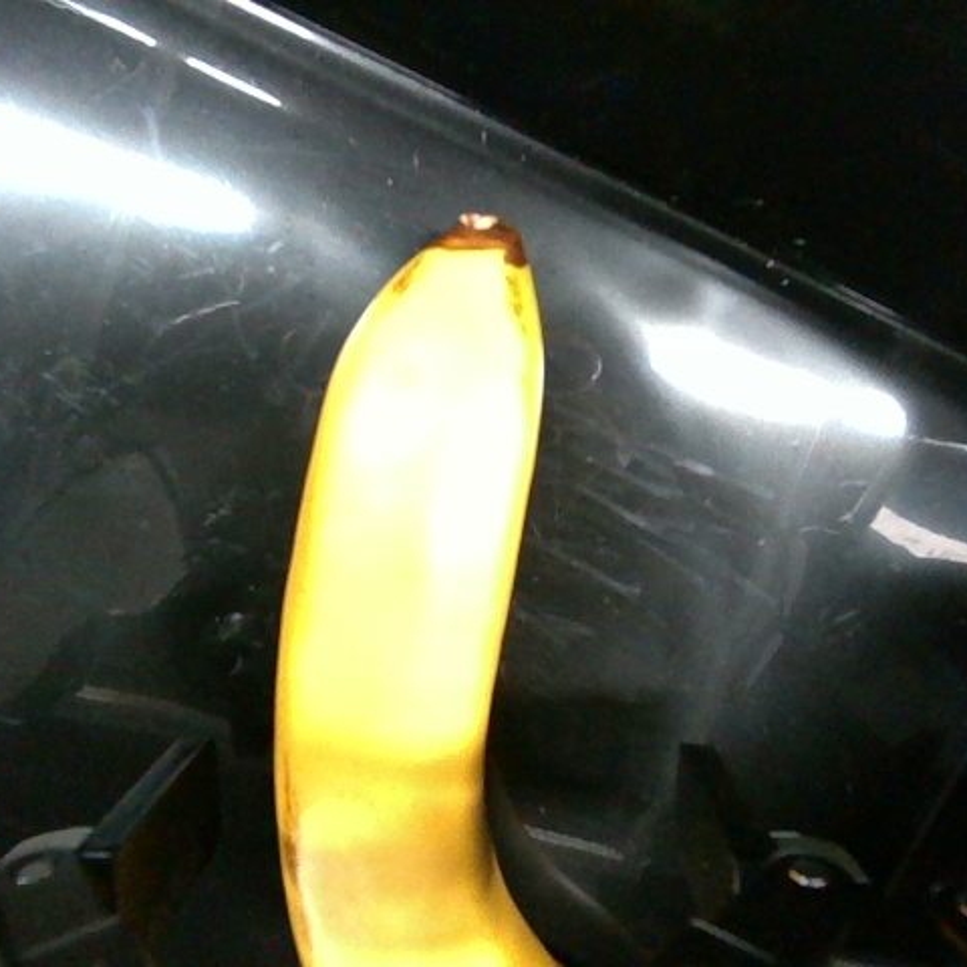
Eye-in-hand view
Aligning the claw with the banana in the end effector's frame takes 0.2 cm left and 5.3 cm up.
